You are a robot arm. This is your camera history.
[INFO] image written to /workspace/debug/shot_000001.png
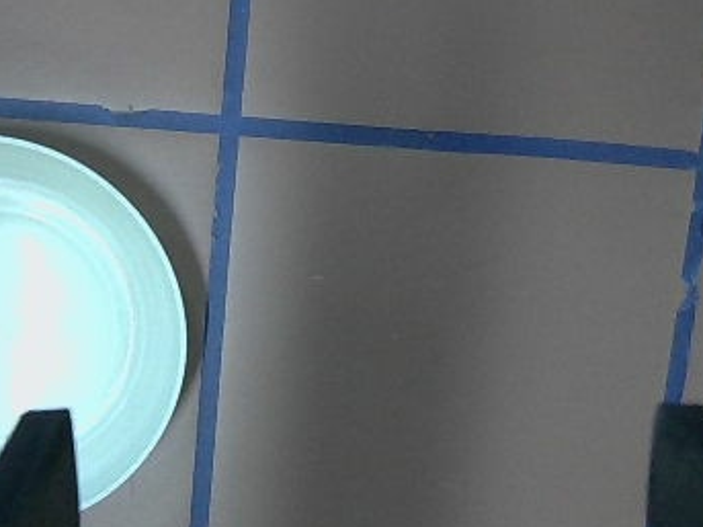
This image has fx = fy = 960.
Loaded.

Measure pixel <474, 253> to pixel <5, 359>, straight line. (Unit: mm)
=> 242
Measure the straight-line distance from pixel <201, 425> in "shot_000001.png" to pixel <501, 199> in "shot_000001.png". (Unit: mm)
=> 191
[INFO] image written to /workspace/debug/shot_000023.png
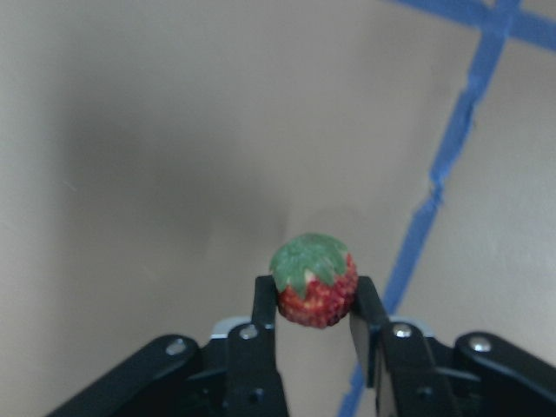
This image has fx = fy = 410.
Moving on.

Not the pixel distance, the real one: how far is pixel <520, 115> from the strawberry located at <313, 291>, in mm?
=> 109
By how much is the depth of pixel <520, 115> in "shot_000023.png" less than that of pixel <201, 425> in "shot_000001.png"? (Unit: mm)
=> 337
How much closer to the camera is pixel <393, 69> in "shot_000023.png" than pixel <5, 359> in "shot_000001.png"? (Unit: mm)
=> 325
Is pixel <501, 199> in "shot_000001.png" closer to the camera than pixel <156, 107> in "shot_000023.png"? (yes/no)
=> No
